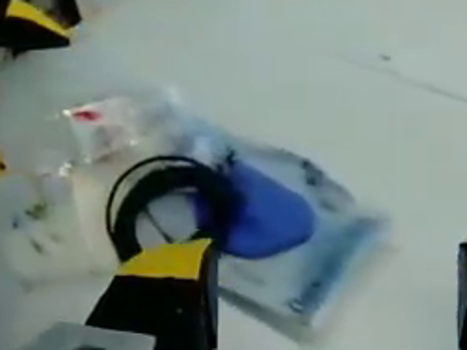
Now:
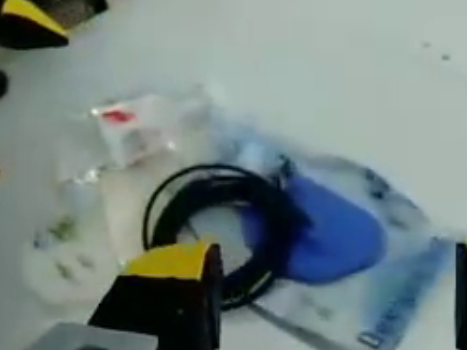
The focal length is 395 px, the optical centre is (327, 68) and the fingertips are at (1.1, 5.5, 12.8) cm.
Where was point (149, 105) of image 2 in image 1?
[115, 105]
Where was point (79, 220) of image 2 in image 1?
[51, 203]
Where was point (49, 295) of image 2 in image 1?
[25, 271]
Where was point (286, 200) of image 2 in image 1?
[227, 185]
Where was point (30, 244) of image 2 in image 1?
[10, 226]
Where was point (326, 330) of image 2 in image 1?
[258, 297]
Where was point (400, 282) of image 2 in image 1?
[326, 255]
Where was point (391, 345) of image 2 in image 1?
[313, 309]
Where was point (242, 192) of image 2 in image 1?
[192, 180]
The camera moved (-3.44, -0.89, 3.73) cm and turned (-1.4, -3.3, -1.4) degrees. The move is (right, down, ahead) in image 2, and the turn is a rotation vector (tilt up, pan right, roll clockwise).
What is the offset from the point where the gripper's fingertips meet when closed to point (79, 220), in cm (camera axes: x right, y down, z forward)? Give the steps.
In image 1: (51, 203)
Lens distortion: noticeable, but triangulation still works here
Corrected for the turn = (51, 203) rotated by (1.4, 3.3, 1.4) degrees = (83, 181)
Parallax in y = 181 − 220 = -39 px
Pixels from centre = 181 − 68 = 113 px
Depth = (focal length × move down − pixels from centre × move ahead) / parallax = (395 × (-0.89) − 113 × 3.73) / (-39) = (-351.55 − 421.49) / (-39) = -773.04 / (-39) = 19.8 cm
Right of the camera ≈ -15.6 cm
Down from the camera ≈ 9.5 cm
Offset = (right, down, depth) − fingertips = (-15.6, 9.5, 19.8) − (1.1, 5.5, 12.8) = (-16.7, 4.0, 7.0) cm
Between the fingers? no
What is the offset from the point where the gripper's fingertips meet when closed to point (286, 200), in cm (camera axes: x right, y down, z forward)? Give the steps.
In image 1: (227, 185)
Lens distortion: too large to triangulate
Depth ≈ 26.3 cm
Right of the camera ≈ -2.9 cm
Down from the camera ≈ 9.1 cm
Offset = (right, down, depth) − fingertips = (-2.9, 9.1, 26.3) − (1.1, 5.5, 12.8) = (-4.0, 3.6, 13.5) cm
Between the fingers? no
